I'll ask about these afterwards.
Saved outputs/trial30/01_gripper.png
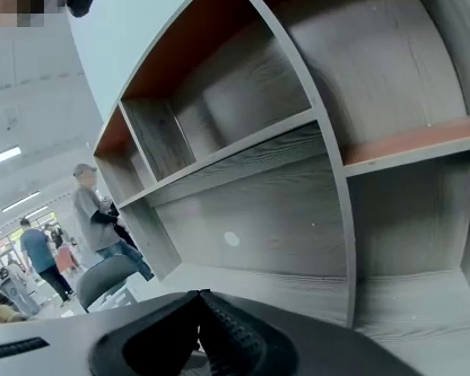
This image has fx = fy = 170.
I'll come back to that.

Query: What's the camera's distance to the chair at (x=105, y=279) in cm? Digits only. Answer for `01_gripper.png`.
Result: 77.8
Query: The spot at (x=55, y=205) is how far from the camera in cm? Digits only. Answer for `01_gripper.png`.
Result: 273.6
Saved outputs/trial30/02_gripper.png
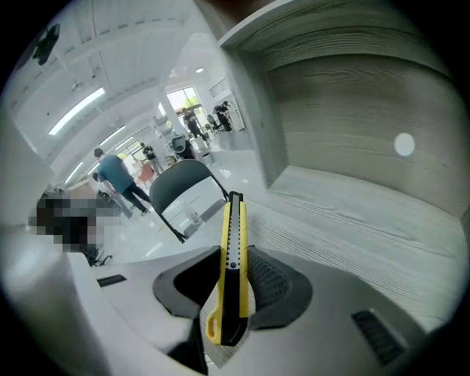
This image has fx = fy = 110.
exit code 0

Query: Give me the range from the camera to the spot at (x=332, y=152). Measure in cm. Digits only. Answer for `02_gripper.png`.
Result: 21.5
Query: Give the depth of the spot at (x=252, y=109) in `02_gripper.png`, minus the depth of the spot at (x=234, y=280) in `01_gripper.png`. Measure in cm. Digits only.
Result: -26.2
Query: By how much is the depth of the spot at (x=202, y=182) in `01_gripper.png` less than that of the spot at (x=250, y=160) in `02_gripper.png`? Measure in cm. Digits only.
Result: 161.4
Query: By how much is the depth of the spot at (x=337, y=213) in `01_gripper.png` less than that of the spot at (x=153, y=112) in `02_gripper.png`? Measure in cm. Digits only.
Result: 243.7
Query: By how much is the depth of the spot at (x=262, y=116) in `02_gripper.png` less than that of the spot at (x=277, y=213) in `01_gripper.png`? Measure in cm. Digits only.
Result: 15.5
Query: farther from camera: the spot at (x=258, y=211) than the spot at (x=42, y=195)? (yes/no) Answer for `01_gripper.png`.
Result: no
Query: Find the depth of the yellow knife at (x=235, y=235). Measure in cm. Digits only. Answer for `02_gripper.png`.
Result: 11.1
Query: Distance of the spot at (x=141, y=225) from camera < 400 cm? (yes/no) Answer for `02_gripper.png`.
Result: yes
